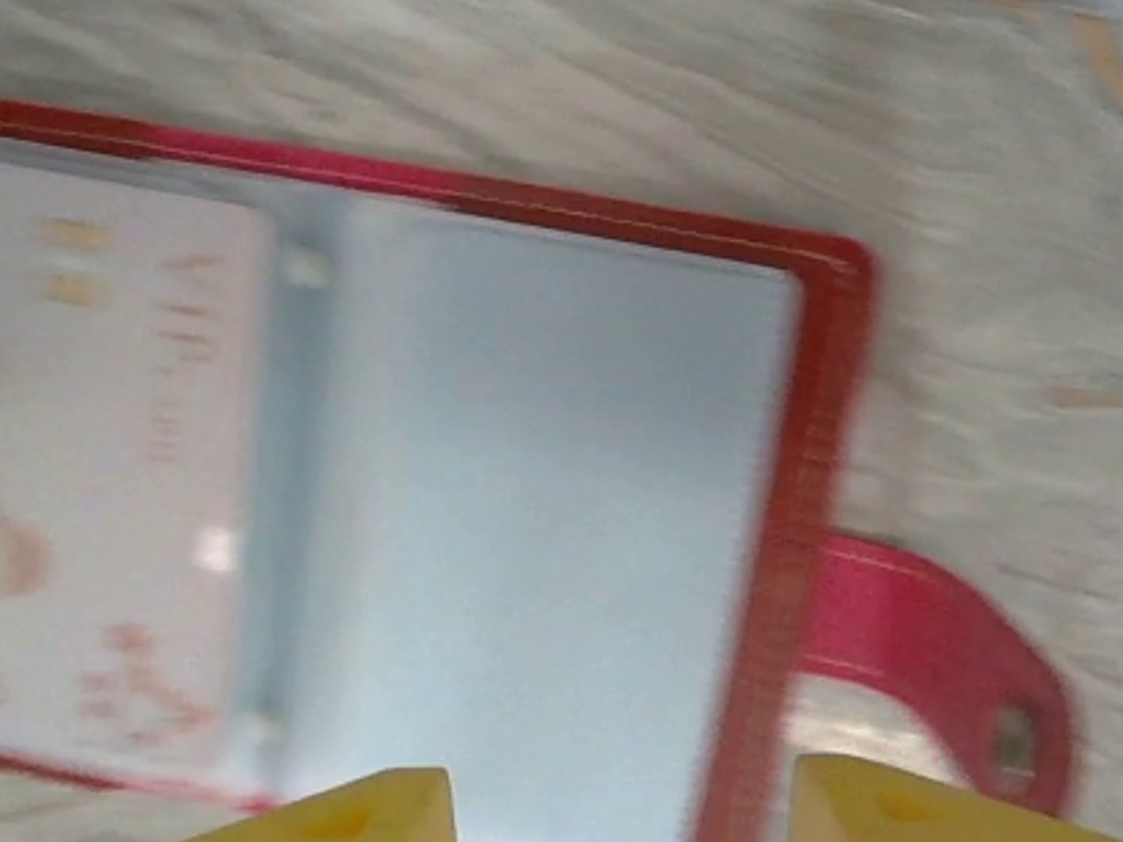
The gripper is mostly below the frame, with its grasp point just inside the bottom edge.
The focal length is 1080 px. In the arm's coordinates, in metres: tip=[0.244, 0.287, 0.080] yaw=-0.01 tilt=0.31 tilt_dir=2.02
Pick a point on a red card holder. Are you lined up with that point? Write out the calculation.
Red card holder: at (832, 603)
Where the gripper would land: (677, 593)
Offset right in the picture ≈ 0.021 m
Offset up in the picture ≈ -0.003 m
Picture right, in the arm's axes = (cos(yaw), sin(yaw)) = (cos(-0.01), sin(-0.01)) = (1.000, -0.010)
Picture up, in the arm's axes = (-sin(yaw), cos(yaw)) = (0.010, 1.000)
Move = offset right × picture right + offset up × picture up = 0.021 × (1.000, -0.010) + (-0.003) × (0.010, 1.000) = (0.021, -0.003) m
Target = tip + move = (0.244, 0.287) + (0.021, -0.003) = (0.265, 0.284) m
Distance to move = √(0.021² + (-0.003)²) = 0.021 m
Lined up (within 0.02 m)? 0.021 ≥ 0.02, so no
